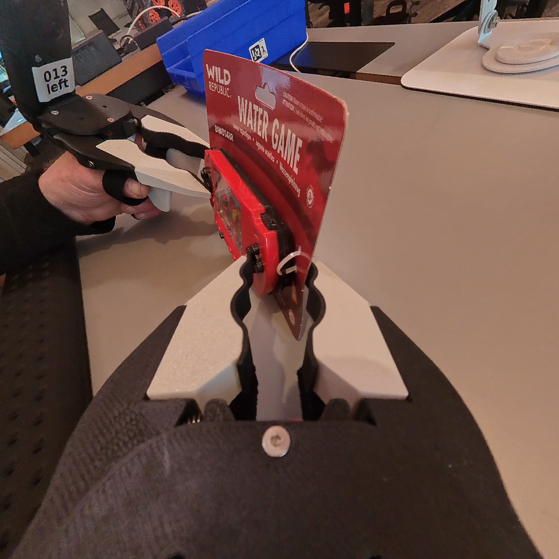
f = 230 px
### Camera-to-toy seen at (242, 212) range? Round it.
6 inches

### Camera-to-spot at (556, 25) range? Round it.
11 inches

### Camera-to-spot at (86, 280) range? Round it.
12 inches

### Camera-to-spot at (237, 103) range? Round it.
6 inches

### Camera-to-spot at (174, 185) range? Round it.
8 inches

